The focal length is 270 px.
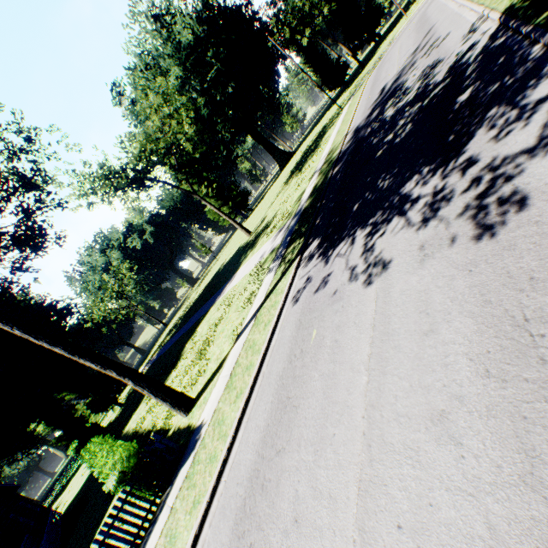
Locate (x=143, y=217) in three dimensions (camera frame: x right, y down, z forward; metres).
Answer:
(-33.78, -14.73, 70.88)

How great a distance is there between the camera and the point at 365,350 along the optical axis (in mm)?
5156

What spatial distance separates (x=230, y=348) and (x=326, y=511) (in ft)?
29.5

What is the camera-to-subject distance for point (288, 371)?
279 inches

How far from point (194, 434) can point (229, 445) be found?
3073 mm

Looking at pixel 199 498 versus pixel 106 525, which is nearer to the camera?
pixel 199 498

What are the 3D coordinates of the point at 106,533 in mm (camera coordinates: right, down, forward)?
(-4704, 7302, 7699)

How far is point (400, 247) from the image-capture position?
6.27 metres

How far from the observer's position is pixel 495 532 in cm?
242

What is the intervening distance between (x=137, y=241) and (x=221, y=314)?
194ft

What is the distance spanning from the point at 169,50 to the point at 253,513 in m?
56.0

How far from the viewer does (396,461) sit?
3.48m

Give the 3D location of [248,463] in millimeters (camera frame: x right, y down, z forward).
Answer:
(-560, 4207, 6078)

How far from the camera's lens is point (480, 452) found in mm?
2832

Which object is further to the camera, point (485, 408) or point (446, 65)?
point (446, 65)

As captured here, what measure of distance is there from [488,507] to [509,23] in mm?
12739

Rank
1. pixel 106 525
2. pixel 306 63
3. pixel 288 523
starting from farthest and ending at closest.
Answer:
pixel 306 63
pixel 106 525
pixel 288 523

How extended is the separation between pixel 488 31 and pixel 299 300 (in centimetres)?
1187

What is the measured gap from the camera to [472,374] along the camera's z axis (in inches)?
132

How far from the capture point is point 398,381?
4148 millimetres

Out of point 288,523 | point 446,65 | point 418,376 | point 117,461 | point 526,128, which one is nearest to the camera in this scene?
point 418,376

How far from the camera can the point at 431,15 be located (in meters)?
22.4

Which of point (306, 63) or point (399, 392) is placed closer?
point (399, 392)
